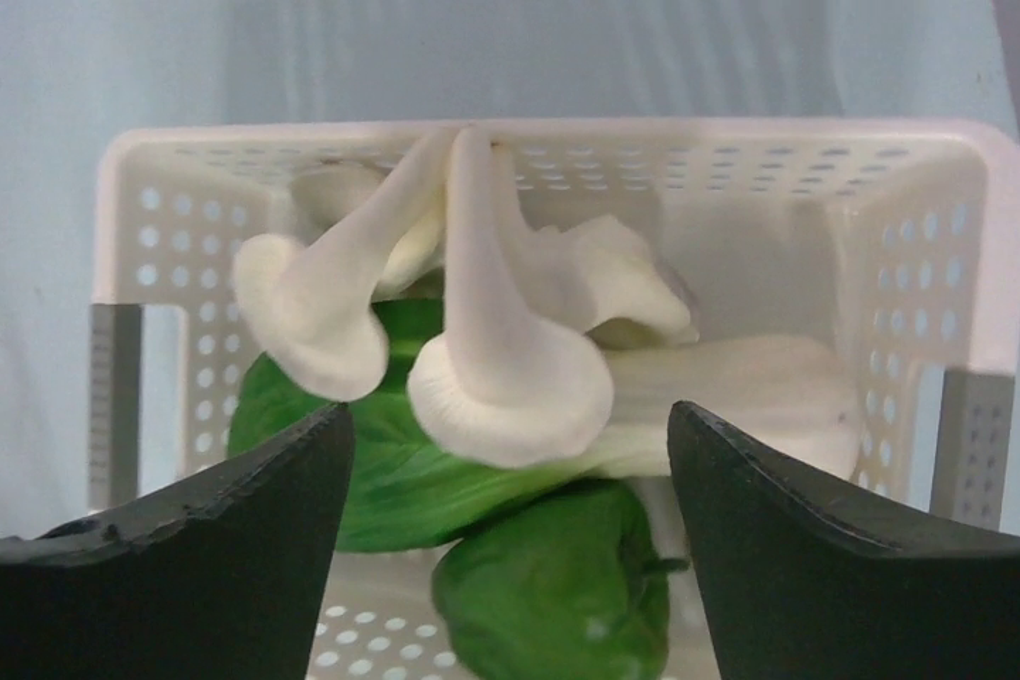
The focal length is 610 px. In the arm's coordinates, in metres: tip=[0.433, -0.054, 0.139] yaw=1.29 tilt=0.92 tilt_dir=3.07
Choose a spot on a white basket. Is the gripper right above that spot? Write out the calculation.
White basket: pixel (927, 213)
Spot straight below the gripper: (537, 401)
Error right in the picture: about 0.113 m
Error up in the picture: about 0.058 m
Picture right, in the arm's axes = (cos(yaw), sin(yaw)) = (cos(1.29), sin(1.29)) = (0.277, 0.961)
Picture up, in the arm's axes = (-sin(yaw), cos(yaw)) = (-0.961, 0.277)
Move = error right * picture right + error up * picture up = 0.113 * (0.277, 0.961) + 0.058 * (-0.961, 0.277) = (-0.024, 0.125) m
New position = tip + move = (0.433, -0.054) + (-0.024, 0.125) = (0.409, 0.071) m
Length of the move = sqrt((-0.024)^2 + 0.125^2) = 0.127 m
Lined up (within 0.02 m)? 0.127 >= 0.02, so no
